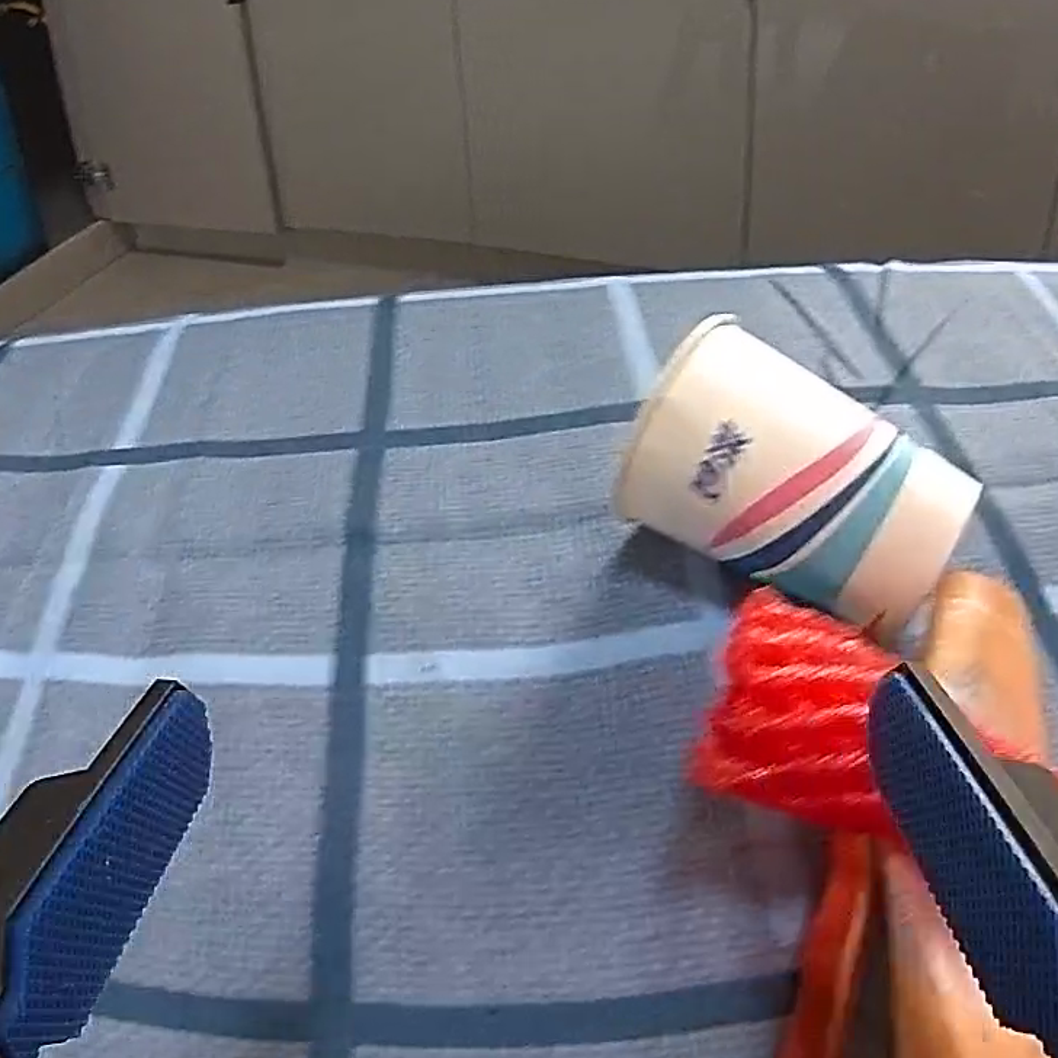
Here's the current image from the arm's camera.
<question>Jaw opening for the paper cup?</question>
<answer>54 mm</answer>
